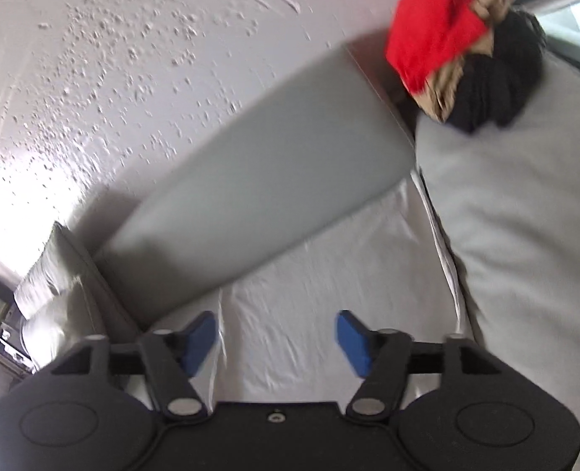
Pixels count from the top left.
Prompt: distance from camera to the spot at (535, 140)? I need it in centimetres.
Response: About 28.5 centimetres.

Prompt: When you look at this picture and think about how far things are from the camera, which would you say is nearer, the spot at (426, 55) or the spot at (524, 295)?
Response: The spot at (524, 295), by the look of it.

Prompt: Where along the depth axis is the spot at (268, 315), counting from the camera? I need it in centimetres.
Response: Around 55.6 centimetres.

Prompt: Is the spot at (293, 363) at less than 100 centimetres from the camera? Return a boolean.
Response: True

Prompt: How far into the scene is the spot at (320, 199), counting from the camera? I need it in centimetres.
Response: Looks like 63.4 centimetres.

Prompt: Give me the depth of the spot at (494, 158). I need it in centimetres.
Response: Depth: 33.8 centimetres.

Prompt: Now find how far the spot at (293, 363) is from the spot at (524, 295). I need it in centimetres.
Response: That's roughly 33.3 centimetres.

